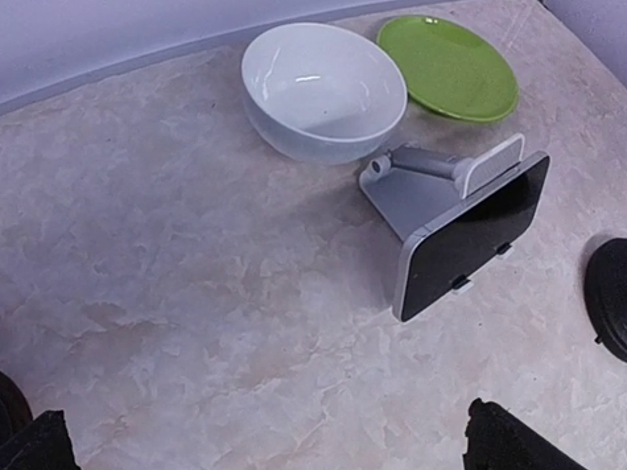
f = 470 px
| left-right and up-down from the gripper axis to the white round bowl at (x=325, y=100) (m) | 0.05 to the right; 0.01 up |
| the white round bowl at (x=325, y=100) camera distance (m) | 0.35 |
